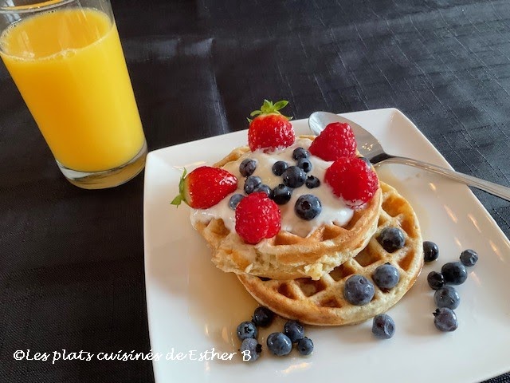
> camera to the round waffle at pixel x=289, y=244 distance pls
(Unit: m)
0.367 m
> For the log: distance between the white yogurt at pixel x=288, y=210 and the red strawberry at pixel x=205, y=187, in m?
0.047 m
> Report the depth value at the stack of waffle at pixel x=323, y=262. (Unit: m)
0.372 m
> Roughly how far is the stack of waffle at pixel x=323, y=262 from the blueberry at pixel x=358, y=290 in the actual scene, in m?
0.024 m
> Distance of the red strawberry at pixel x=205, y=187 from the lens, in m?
0.382 m
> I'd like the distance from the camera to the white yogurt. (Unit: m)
0.380 m
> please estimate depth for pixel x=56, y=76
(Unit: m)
0.412 m
